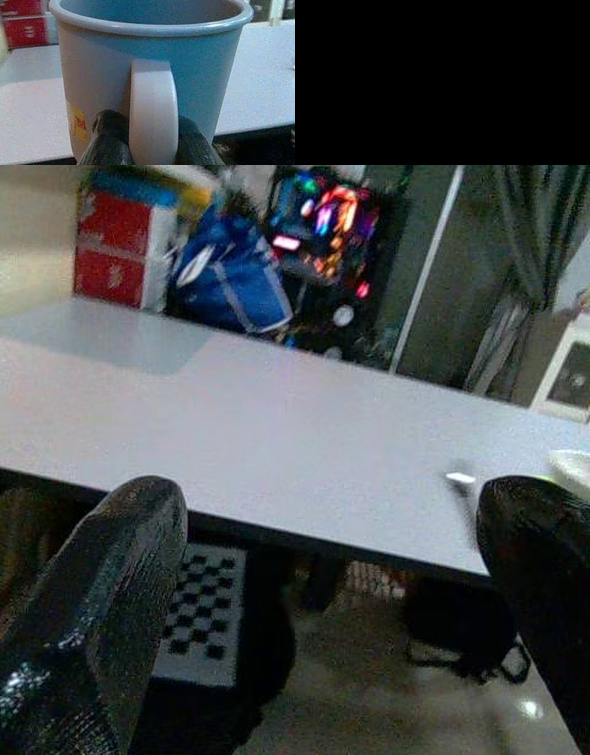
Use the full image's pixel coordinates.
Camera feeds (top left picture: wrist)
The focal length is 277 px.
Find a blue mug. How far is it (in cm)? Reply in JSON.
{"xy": [150, 67], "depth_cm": 8.2}
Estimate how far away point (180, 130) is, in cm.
7.8
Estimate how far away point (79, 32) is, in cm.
9.4
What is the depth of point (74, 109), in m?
0.120
